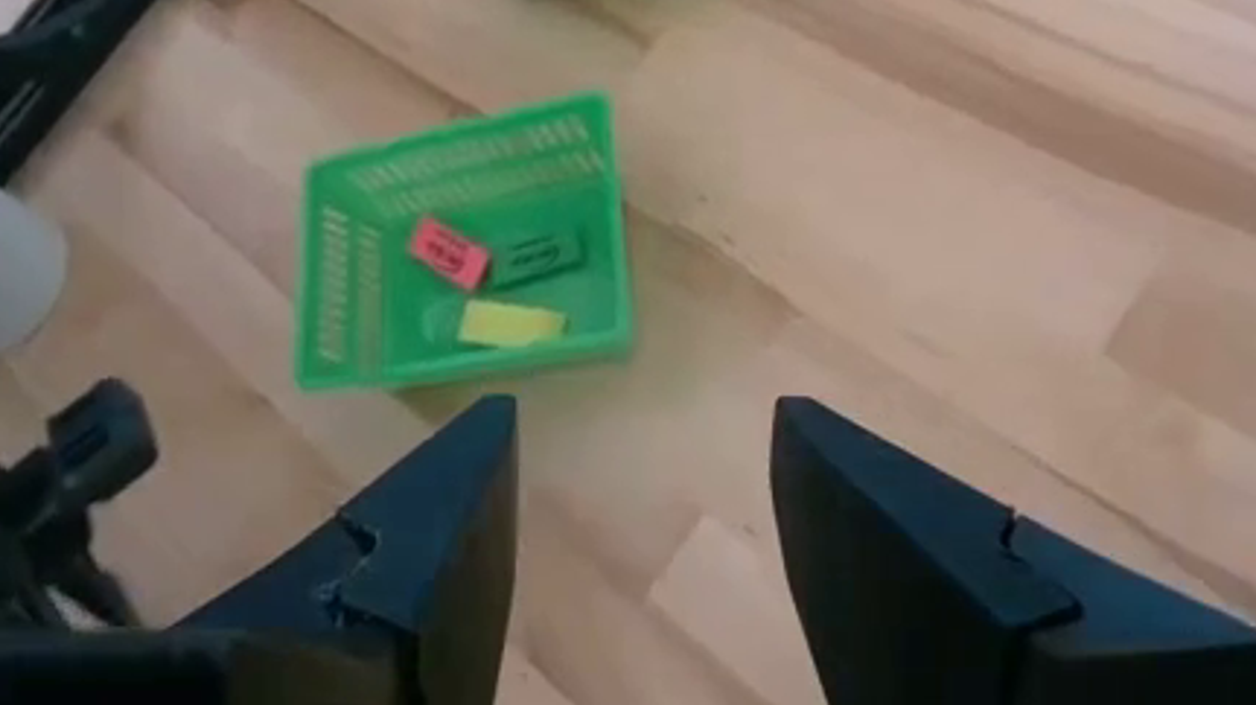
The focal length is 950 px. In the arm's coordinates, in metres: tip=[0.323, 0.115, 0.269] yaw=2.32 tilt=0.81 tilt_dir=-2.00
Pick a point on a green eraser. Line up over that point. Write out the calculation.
Green eraser: at (537, 254)
Going straight down, the gripper lands at: (878, 576)
Error right in the picture: about -0.138 m
Error up in the picture: about 0.149 m
Picture right, in the arm's axes = (cos(yaw), sin(yaw)) = (cos(2.32), sin(2.32)) = (-0.681, 0.732)
Picture up, in the arm's axes = (-sin(yaw), cos(yaw)) = (-0.732, -0.681)
Move = error right * picture right + error up * picture up = -0.138 * (-0.681, 0.732) + 0.149 * (-0.732, -0.681) = (-0.015, -0.202) m
New position = tip + move = (0.323, 0.115) + (-0.015, -0.202) = (0.308, -0.087) m
Distance to move = sqrt((-0.015)^2 + (-0.202)^2) = 0.203 m
Lined up to begin with (within 0.02 m)? 0.203 >= 0.02, so no
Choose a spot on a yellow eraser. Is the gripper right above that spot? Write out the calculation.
Yellow eraser: at (499, 324)
Going straight down, the gripper lands at: (878, 576)
Error right in the picture: about -0.154 m
Error up in the picture: about 0.115 m
Picture right, in the arm's axes = (cos(yaw), sin(yaw)) = (cos(2.32), sin(2.32)) = (-0.681, 0.732)
Picture up, in the arm's axes = (-sin(yaw), cos(yaw)) = (-0.732, -0.681)
Move = error right * picture right + error up * picture up = -0.154 * (-0.681, 0.732) + 0.115 * (-0.732, -0.681) = (0.021, -0.191) m
New position = tip + move = (0.323, 0.115) + (0.021, -0.191) = (0.344, -0.076) m
Distance to move = sqrt(0.021^2 + (-0.191)^2) = 0.192 m
Lined up (within 0.02 m)? 0.192 >= 0.02, so no
